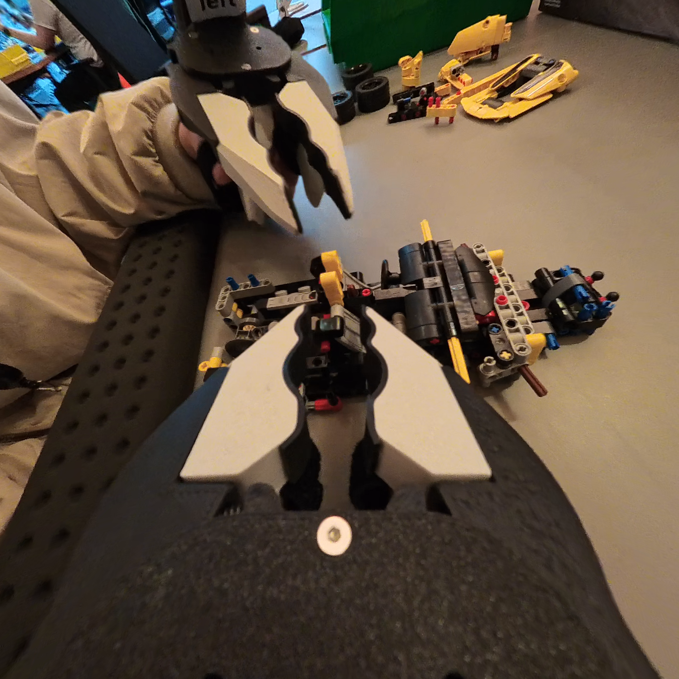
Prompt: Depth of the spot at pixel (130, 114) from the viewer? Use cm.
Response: 25.2 cm.

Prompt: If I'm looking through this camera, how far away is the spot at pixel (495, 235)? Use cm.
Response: 21.7 cm.

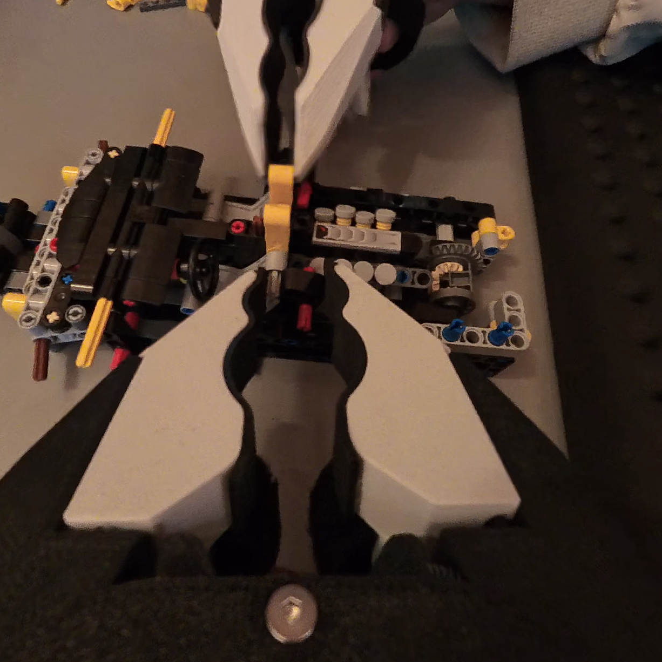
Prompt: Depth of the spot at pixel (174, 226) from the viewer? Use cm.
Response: 15.5 cm.

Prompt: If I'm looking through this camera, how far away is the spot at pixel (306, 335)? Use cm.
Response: 15.9 cm.

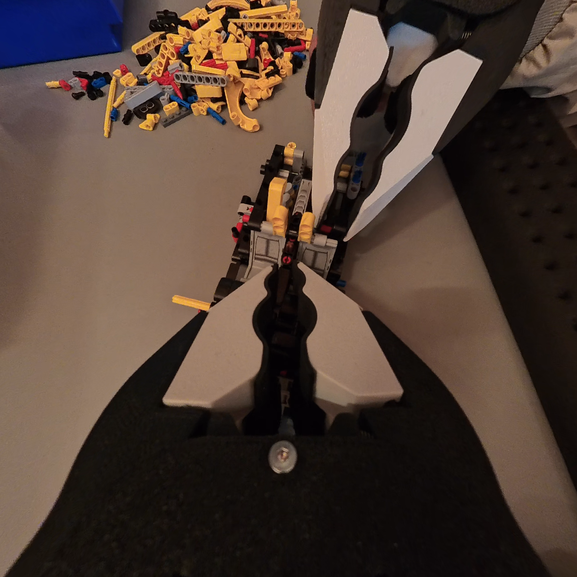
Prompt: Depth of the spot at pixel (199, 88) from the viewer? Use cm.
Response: 23.6 cm.

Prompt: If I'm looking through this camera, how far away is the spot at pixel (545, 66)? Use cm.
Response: 18.9 cm.

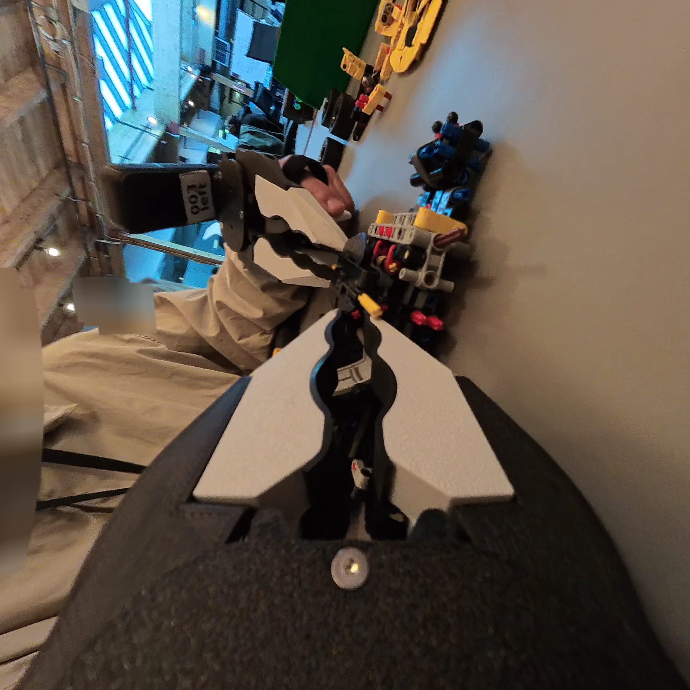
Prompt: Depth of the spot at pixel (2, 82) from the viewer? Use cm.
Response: 363.6 cm.

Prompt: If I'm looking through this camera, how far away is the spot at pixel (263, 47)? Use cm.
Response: 273.1 cm.

